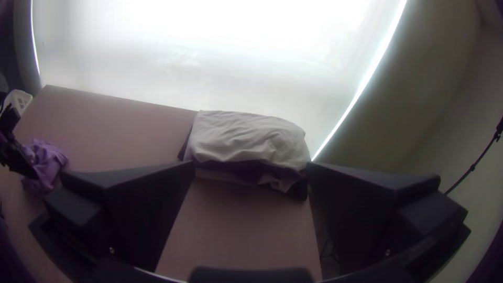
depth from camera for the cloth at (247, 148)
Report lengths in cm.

37.9 cm.

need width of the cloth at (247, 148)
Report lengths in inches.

7.0 in.

